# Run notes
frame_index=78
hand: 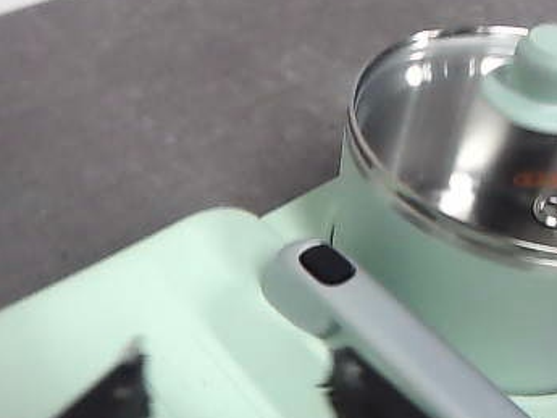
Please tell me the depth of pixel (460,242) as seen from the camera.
~0.283m.

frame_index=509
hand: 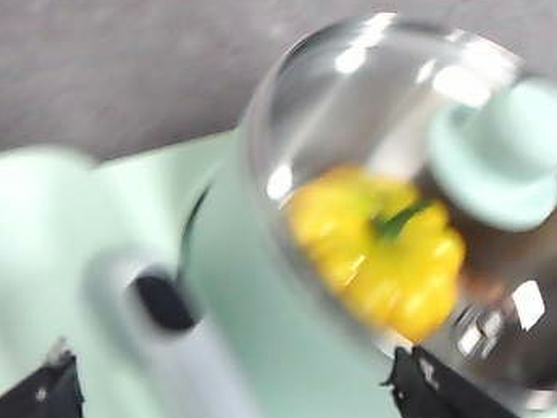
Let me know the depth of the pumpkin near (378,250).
~0.282m.

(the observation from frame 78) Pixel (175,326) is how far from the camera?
~0.309m.

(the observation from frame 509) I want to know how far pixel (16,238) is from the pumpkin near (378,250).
~0.132m.

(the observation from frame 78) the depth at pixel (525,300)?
~0.291m.

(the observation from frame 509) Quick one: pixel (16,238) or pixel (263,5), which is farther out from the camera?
Pixel (263,5).

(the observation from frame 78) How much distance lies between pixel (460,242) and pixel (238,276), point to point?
~0.101m.

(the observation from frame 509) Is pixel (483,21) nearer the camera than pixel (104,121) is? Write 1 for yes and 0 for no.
0

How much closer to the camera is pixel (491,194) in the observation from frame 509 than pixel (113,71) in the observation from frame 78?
0.353m.

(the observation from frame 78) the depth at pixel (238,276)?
~0.330m.

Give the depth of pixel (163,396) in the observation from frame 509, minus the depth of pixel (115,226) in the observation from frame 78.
-0.259m.

